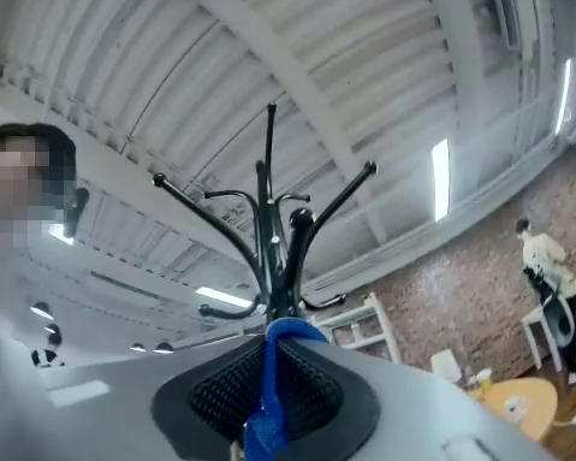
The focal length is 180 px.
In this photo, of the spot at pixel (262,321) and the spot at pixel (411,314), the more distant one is the spot at pixel (262,321).
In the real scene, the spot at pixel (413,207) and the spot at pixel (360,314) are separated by 1.88 m, point to point.
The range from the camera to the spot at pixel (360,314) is 2.50 m.
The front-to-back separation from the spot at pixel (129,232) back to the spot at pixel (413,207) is 0.73 m.
